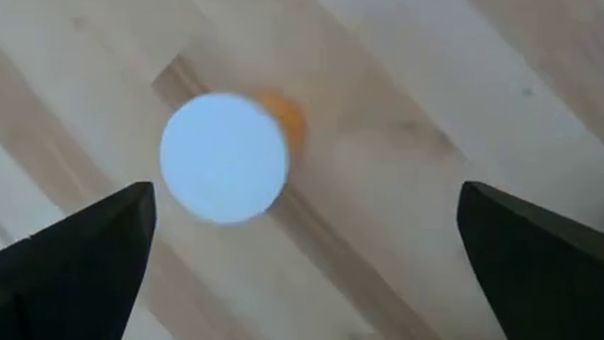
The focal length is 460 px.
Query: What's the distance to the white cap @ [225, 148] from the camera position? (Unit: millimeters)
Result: Close to 156 mm.
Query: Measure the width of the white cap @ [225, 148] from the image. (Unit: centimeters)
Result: Something like 4.6 cm.
